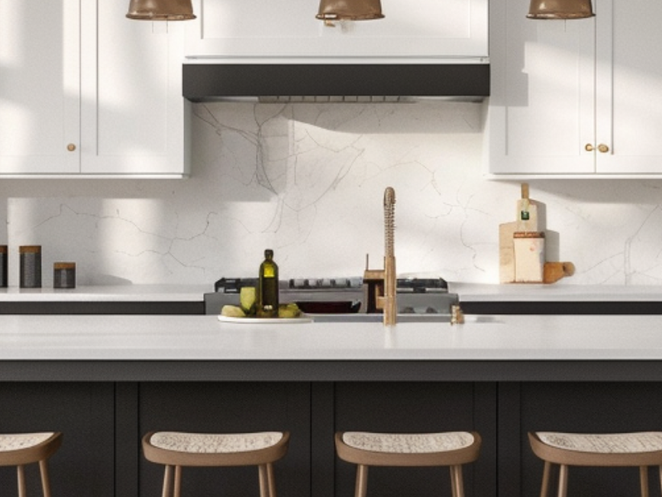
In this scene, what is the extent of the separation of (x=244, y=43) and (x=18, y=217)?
1415 millimetres

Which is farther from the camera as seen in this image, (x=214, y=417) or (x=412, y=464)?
(x=214, y=417)

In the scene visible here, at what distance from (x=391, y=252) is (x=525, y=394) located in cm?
60

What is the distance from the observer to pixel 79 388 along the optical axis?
3358 millimetres

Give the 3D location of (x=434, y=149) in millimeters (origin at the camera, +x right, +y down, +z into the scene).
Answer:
(471, -448, 5441)

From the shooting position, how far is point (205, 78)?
4.95 m

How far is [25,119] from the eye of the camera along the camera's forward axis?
515cm

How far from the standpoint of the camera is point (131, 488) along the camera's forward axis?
3.35 meters

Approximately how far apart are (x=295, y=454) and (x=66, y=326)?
80cm

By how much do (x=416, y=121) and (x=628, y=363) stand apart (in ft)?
8.71

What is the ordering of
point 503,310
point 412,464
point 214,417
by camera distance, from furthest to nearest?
point 503,310, point 214,417, point 412,464

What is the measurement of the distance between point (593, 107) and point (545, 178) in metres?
0.36

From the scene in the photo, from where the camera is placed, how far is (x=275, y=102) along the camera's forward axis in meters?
5.34

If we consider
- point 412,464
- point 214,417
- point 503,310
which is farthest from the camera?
point 503,310

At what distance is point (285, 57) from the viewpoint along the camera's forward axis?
195 inches

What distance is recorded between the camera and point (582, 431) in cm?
326

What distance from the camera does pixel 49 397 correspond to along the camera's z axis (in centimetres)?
337

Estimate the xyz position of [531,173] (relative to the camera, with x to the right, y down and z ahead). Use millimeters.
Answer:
(843, -317, 5033)

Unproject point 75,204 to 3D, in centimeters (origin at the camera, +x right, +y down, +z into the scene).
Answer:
(-115, -20, 558)

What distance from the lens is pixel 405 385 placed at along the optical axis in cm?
330

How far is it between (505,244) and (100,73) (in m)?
1.90

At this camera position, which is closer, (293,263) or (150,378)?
(150,378)
